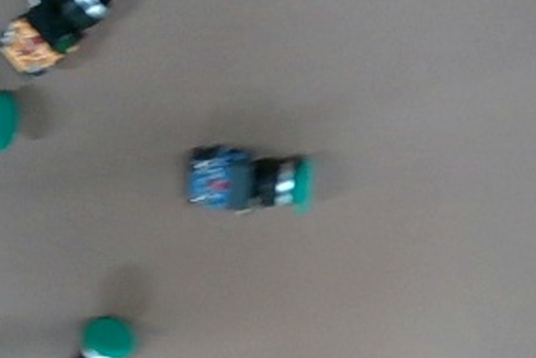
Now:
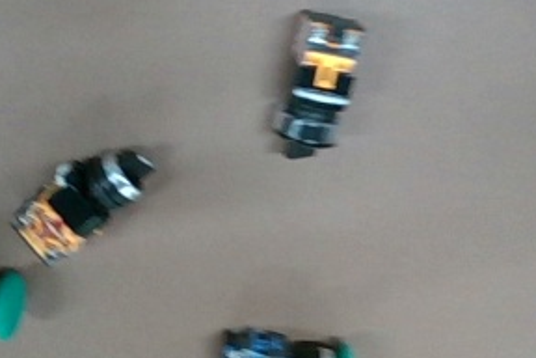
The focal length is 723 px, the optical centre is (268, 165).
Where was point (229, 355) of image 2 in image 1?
[197, 165]
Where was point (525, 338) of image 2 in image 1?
[477, 154]
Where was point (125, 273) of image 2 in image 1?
[102, 92]
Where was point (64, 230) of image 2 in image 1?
[42, 46]
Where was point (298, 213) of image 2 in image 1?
[254, 32]
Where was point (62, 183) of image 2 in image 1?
[36, 1]
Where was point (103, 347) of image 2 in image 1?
[88, 163]
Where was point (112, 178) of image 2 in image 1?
out of view
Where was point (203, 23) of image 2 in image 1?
out of view
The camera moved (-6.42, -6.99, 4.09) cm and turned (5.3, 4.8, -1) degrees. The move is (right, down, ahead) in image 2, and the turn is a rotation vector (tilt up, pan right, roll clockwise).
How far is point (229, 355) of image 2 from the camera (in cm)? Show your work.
In image 1: (197, 165)
Lens distortion: small
Corrected for the turn = (197, 165) rotated by (-5.3, -4.8, 1) degrees = (134, 231)
Shift in y = 231 - 355 = -124 px
Pixels from centre = 231 - 165 = 66 px
Depth = (focal length * move down - pixels from centre * move ahead) / shift = (723 * (-6.99) - 66 * 4.09) / (-124) = (-5053.77 - 269.94) / (-124) = -5323.71 / (-124) = 42.9 cm
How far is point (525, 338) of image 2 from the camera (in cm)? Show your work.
In image 1: (477, 154)
Lens distortion: small
Corrected for the turn = (477, 154) rotated by (-5.3, -4.8, 1) degrees = (413, 224)
Shift in y = 224 - 338 = -114 px
Pixels from centre = 224 - 165 = 59 px
Depth = (focal length * move down - pixels from centre * move ahead) / shift = (723 * (-6.99) - 59 * 4.09) / (-114) = (-5053.77 - 241.31) / (-114) = -5295.08 / (-114) = 46.4 cm
